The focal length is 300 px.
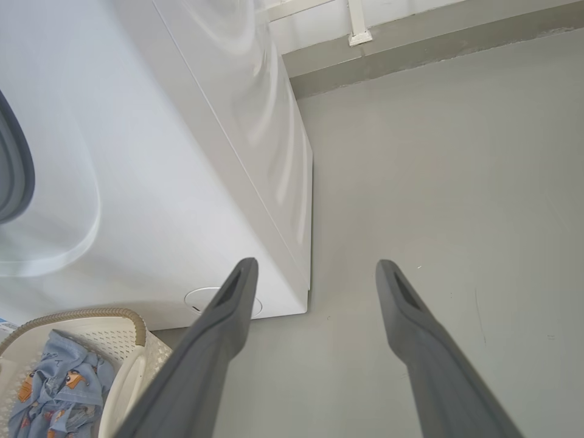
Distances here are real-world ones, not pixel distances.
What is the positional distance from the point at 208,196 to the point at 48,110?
131mm

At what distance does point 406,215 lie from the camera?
1.706ft

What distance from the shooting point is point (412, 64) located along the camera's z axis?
2.605ft

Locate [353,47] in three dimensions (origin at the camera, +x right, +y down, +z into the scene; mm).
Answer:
(178, -497, 844)

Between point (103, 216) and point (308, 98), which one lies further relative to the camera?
point (308, 98)

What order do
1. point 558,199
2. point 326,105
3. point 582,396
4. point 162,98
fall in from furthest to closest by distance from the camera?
point 326,105 > point 558,199 > point 582,396 > point 162,98

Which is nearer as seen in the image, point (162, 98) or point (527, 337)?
point (162, 98)

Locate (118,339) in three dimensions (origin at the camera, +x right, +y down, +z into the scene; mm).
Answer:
(-263, 184, 462)

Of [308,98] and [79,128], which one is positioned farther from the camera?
[308,98]

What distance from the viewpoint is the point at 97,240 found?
32.4 centimetres

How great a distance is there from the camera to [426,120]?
65.6cm

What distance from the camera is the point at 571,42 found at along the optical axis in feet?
2.15

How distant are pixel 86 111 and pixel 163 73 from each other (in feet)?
0.21

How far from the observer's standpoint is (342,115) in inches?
30.82

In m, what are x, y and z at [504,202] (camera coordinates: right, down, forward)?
(0.348, -0.028, 0.468)

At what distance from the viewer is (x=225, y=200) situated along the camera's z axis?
0.28 meters

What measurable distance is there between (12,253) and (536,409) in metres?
0.64

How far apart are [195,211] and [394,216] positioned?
0.36 m

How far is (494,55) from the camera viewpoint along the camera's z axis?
71.9cm

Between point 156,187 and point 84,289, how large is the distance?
245mm

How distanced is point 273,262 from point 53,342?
14.95 inches

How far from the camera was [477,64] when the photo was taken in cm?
72.2

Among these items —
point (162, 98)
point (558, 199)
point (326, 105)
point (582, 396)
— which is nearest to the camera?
point (162, 98)
